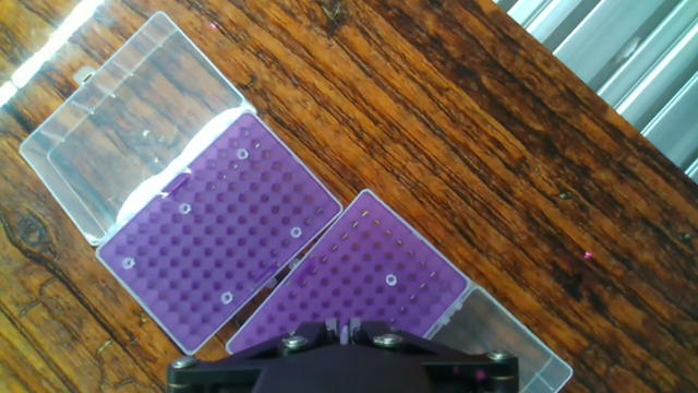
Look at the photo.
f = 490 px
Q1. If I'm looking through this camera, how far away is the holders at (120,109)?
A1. The depth is 33.1cm.

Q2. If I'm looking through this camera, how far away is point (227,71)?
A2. The depth is 33.2cm.

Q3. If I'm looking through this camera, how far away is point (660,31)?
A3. The depth is 32.9cm.

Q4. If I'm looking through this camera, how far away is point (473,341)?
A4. The depth is 32.6cm.

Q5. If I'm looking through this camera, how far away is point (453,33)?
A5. The depth is 32.9cm.

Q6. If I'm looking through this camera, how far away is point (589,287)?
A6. The depth is 32.6cm.

